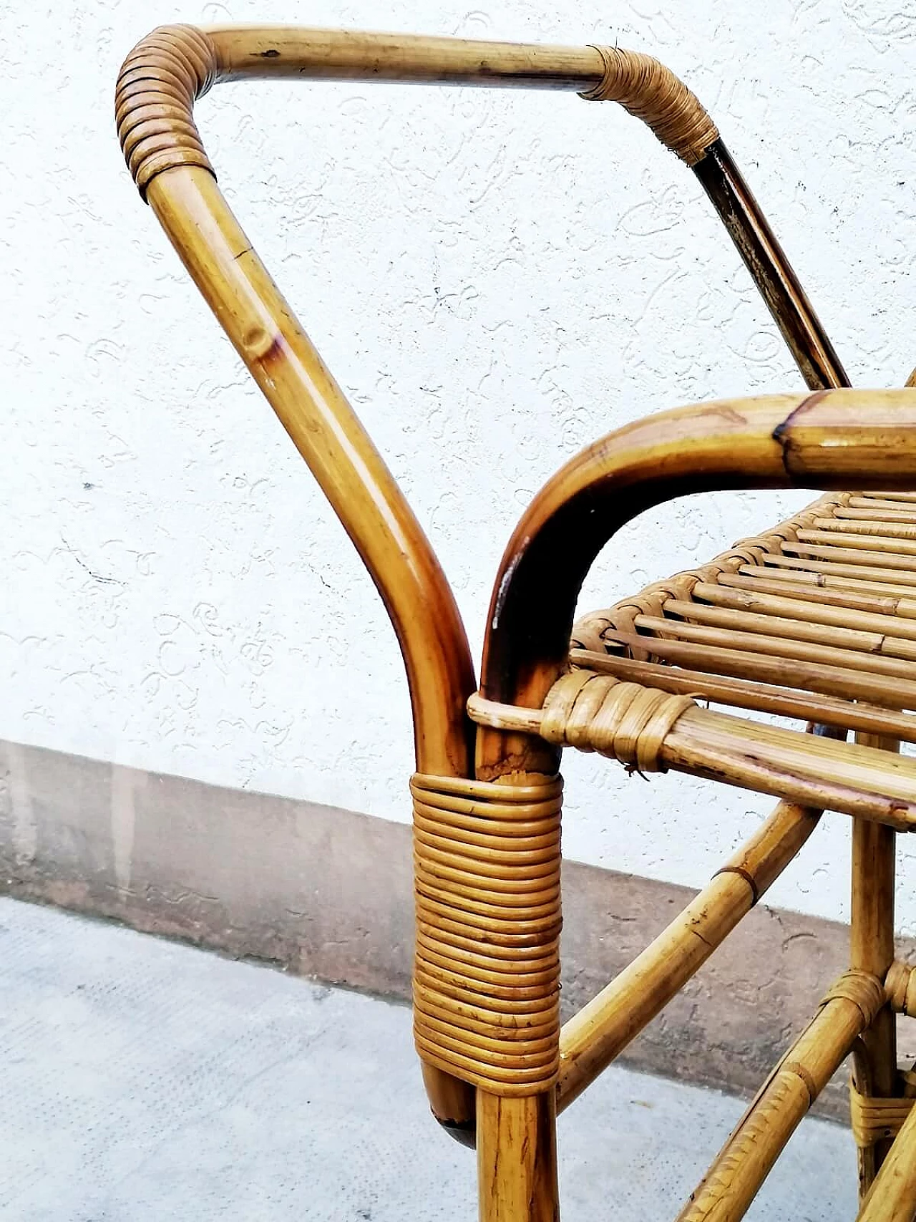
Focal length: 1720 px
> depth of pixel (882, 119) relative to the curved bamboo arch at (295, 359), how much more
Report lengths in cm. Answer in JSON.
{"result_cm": 63.2}
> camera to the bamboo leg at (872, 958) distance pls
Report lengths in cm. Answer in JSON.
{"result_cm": 107.9}
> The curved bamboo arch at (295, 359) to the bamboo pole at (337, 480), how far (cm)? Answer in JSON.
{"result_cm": 4.9}
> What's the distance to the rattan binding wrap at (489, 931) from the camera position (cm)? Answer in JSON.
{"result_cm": 64.2}
